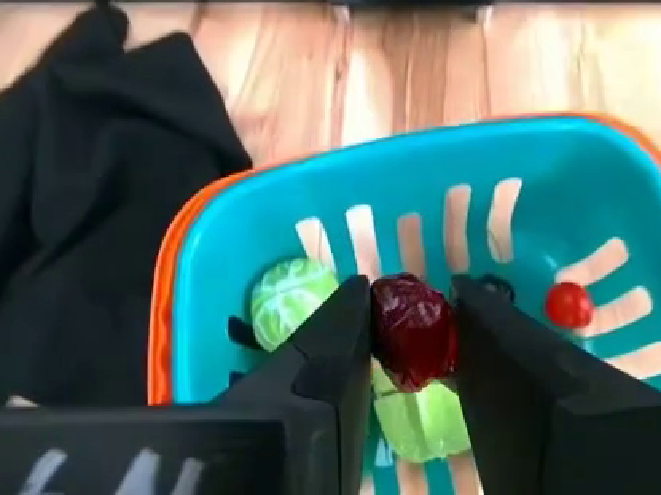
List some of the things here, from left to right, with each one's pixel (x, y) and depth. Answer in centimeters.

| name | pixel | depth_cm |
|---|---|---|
| green toy cabbage | [287, 295] | 26.2 |
| light green toy | [424, 425] | 23.1 |
| red cherry tomato | [569, 306] | 27.3 |

